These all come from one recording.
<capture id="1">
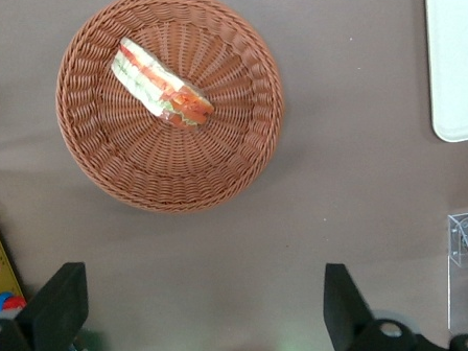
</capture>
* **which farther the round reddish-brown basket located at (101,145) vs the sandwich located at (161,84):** the round reddish-brown basket
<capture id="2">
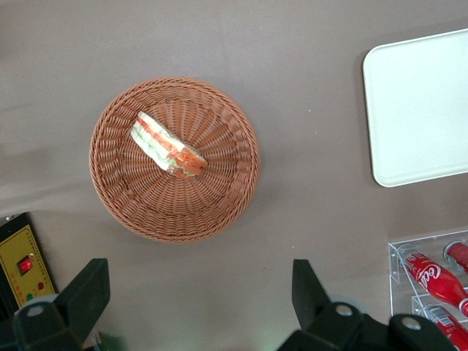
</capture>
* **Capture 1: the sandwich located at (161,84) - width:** 5.0 cm
